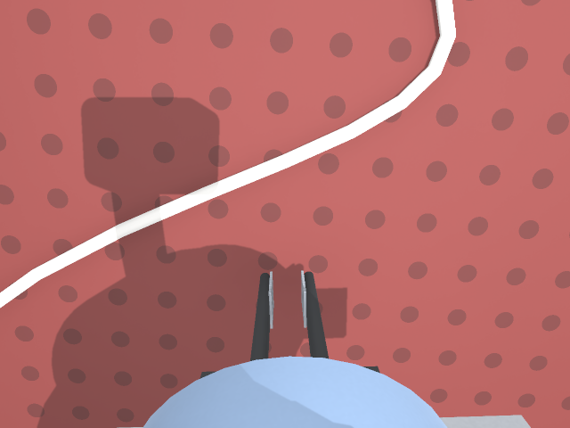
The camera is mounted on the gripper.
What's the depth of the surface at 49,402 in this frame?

Close to 7.0in.

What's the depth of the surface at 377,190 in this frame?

Close to 5.8in.

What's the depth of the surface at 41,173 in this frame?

Close to 5.7in.

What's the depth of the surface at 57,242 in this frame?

Close to 6.1in.

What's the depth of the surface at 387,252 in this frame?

Close to 6.1in.

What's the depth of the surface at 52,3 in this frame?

Close to 5.1in.

